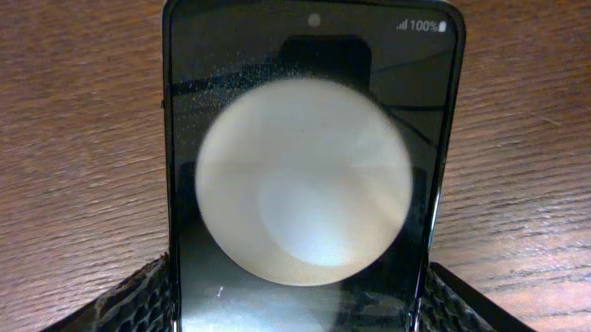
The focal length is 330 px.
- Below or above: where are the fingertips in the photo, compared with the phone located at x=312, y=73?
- below
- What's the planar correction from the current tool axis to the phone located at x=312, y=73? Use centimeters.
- right: 0.3 cm and up: 5.7 cm
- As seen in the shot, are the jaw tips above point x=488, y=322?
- yes
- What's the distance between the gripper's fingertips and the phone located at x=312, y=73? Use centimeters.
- 5.8 cm
